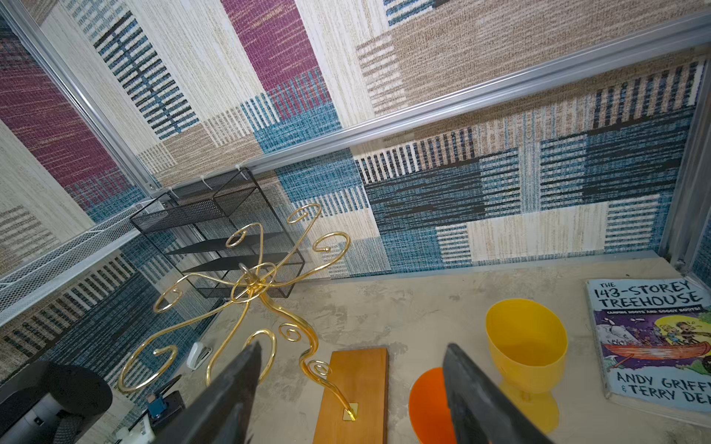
What is the depth separation between the surface at column 237, row 410 and the surface at column 331, row 80, the farther of the two? Roughly is fine.
Answer: ~16 inches
What is the depth separation between the surface at column 637, row 106 and the surface at column 428, row 236, the farther of the two? Roughly is fine.
Answer: ~9 inches
What is the depth separation between the surface at column 244, row 173 and the surface at column 372, row 252, the farther of the two? Roughly is fine.
Answer: ~5 inches
Give me the depth of the surface at column 223, row 81. Roughly is fine.
Answer: ~21 inches
Between the surface at column 244, row 173 and the surface at column 223, row 81, what's the distance? Roughly is fine.
Answer: ~7 inches
